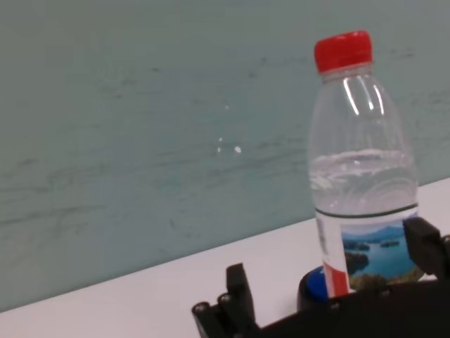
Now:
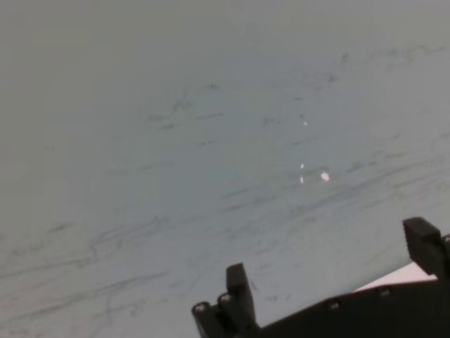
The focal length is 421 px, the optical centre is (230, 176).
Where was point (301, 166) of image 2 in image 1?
[220, 139]
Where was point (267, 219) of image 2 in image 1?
[188, 176]
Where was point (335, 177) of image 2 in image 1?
[246, 151]
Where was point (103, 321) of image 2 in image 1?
[52, 235]
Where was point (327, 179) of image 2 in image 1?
[239, 151]
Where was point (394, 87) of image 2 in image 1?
[302, 87]
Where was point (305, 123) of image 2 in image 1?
[226, 107]
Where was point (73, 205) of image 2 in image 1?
[36, 146]
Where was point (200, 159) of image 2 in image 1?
[140, 124]
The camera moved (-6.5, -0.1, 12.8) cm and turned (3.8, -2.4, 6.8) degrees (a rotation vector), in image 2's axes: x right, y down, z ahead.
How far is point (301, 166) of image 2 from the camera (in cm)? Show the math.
In image 1: (220, 139)
Lens distortion: small
With the camera's turn undone = (220, 139) rotated by (-3.8, 2.4, -6.8) degrees = (235, 167)
Disparity in x = 235 - 301 = -66 px
Pixels from centre = 235 - 230 = 5 px
Depth = (focal length * move right - pixels from centre * move ahead) / disparity = (421 * (-6.5) - 5 * 12.8) / (-66) = (-2736.5 - 64) / (-66) = -2800.5 / (-66) = 42.4 cm
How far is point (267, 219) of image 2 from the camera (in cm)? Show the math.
In image 1: (188, 176)
Lens distortion: small
With the camera's turn undone = (188, 176) rotated by (-3.8, 2.4, -6.8) degrees = (208, 208)
Disparity in x = 208 - 267 = -59 px
Pixels from centre = 208 - 230 = -22 px
Depth = (focal length * move right - pixels from centre * move ahead) / disparity = (421 * (-6.5) - (-22) * 12.8) / (-59) = (-2736.5 - (-281.6)) / (-59) = -2454.9 / (-59) = 41.6 cm
